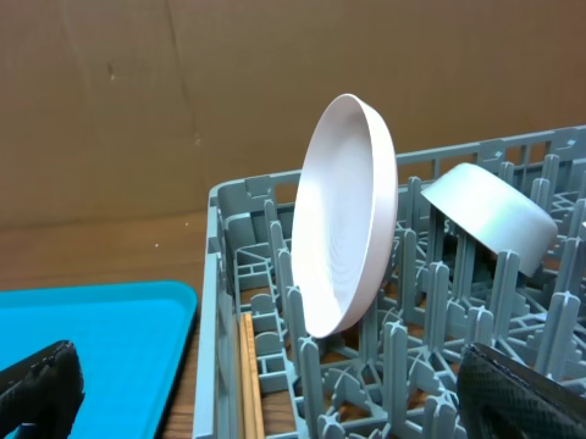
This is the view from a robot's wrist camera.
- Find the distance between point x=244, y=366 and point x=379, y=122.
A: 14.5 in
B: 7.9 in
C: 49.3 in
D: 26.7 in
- B: 7.9 in
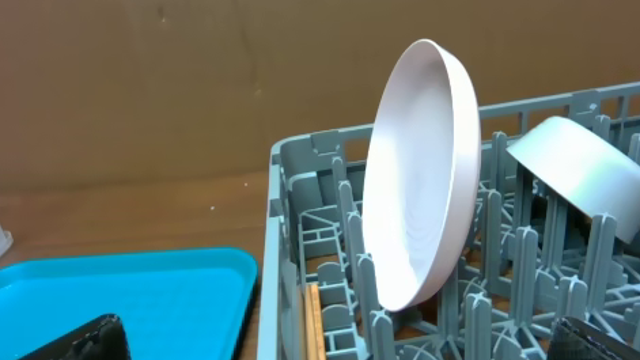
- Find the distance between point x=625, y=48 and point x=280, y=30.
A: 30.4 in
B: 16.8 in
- B: 16.8 in
